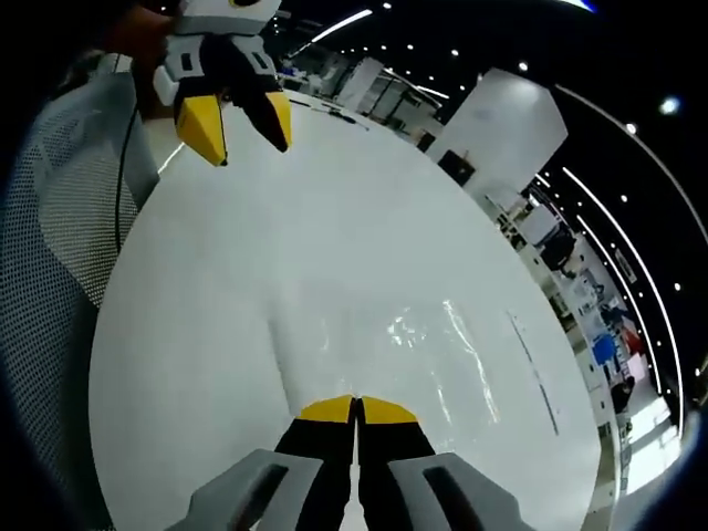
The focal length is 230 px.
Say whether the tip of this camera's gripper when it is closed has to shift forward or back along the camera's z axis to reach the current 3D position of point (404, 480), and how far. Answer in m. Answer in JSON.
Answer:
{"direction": "back", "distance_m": 0.080}

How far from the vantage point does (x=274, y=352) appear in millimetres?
155

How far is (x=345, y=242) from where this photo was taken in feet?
0.904

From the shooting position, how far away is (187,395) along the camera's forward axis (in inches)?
4.13

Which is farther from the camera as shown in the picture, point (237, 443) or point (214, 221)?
point (214, 221)

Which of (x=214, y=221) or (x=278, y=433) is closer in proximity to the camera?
(x=278, y=433)

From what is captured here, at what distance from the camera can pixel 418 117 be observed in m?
4.621

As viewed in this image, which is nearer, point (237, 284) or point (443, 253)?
point (237, 284)

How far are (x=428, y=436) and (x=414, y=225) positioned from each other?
351 mm

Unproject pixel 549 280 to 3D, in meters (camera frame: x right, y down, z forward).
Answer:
(1.814, -0.038, 1.637)

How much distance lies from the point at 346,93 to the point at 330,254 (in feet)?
20.139

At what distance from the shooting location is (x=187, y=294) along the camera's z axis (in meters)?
0.144

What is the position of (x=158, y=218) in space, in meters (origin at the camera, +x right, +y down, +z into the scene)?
(-0.192, -0.065, 0.163)

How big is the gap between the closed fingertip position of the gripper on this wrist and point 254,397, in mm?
77

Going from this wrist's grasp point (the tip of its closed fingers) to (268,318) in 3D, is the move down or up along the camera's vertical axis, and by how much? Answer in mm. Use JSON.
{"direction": "up", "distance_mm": 30}

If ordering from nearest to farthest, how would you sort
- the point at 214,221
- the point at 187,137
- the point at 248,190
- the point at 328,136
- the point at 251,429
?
the point at 187,137, the point at 251,429, the point at 214,221, the point at 248,190, the point at 328,136

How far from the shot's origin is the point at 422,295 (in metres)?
0.285

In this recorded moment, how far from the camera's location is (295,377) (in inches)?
5.94

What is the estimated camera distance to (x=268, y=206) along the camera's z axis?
25.0 cm

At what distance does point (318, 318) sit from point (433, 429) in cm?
14.3

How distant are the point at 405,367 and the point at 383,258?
0.468 feet

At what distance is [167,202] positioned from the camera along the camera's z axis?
17.8cm

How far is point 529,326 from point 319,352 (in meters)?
0.515

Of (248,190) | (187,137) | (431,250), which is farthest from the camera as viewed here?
(431,250)

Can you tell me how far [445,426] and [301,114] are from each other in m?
0.881

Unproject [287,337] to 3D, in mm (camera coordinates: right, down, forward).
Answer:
(-50, 40, 167)

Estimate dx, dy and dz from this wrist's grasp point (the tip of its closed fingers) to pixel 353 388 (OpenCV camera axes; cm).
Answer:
(-1.2, 2.4, 3.8)
